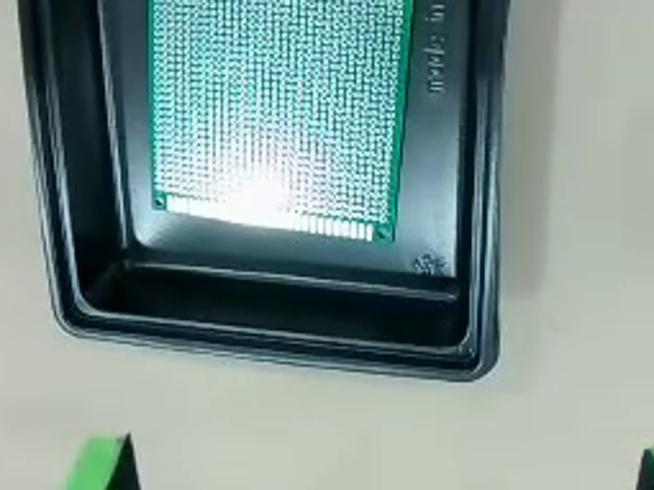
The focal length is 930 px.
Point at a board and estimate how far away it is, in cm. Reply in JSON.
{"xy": [283, 37], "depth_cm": 26.2}
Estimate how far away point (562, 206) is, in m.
0.268
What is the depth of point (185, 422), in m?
0.323
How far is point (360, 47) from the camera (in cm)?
25.9
